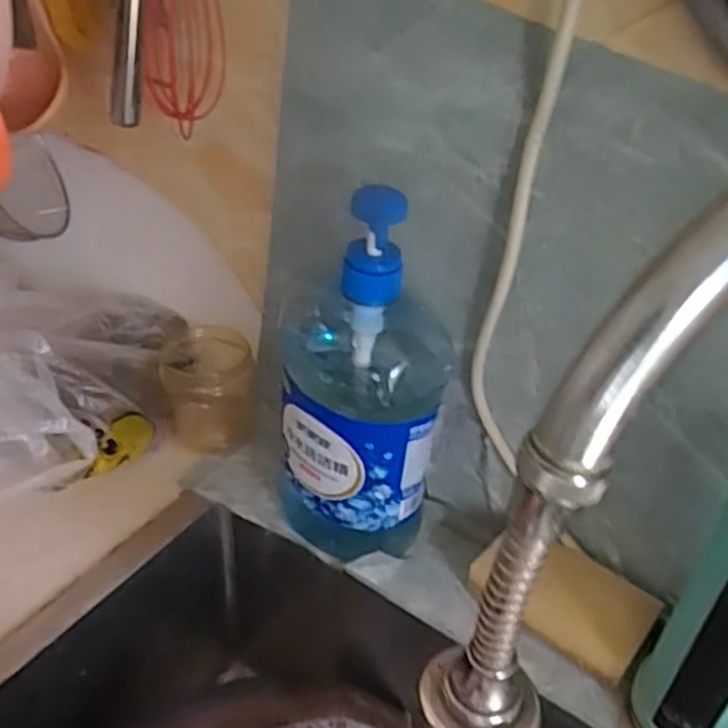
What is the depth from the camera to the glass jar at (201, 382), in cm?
61.2
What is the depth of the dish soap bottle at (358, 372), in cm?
50.1
